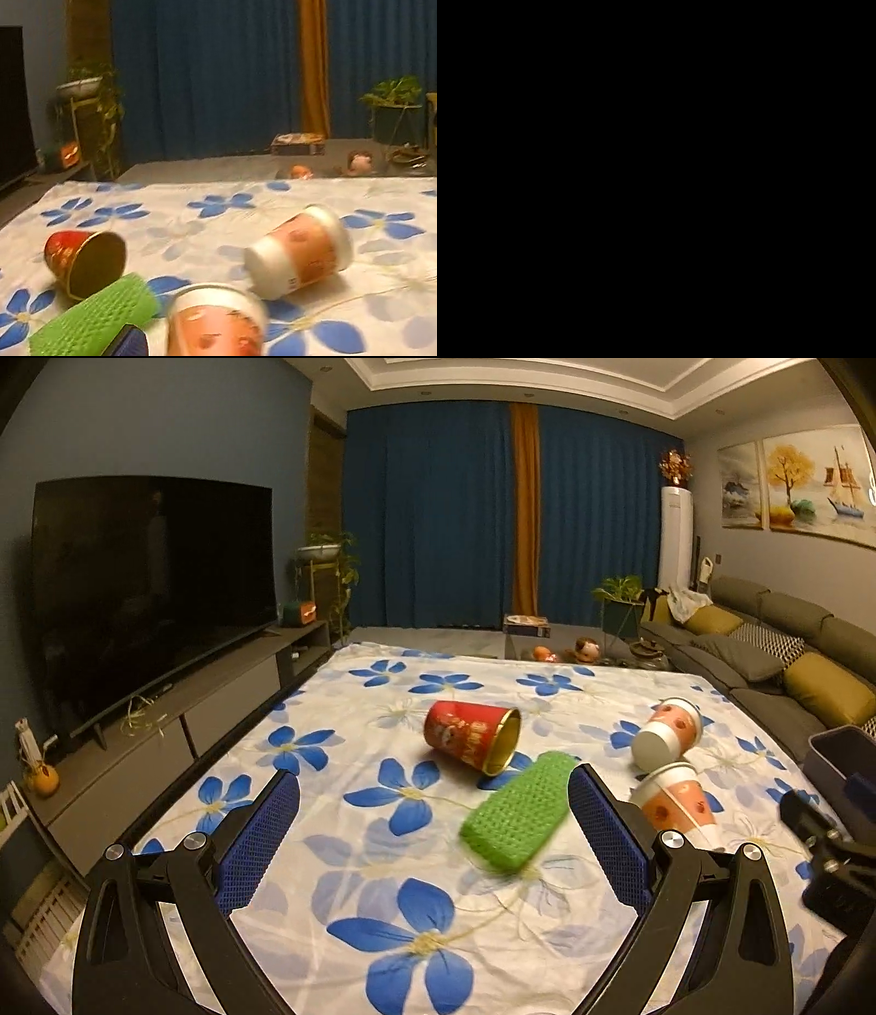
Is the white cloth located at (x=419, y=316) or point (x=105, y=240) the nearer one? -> the white cloth located at (x=419, y=316)
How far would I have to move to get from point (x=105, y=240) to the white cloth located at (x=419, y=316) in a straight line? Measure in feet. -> approx. 1.0 feet
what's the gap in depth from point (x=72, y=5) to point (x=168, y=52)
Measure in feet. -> approx. 2.1 feet
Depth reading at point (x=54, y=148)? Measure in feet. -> approx. 6.7 feet
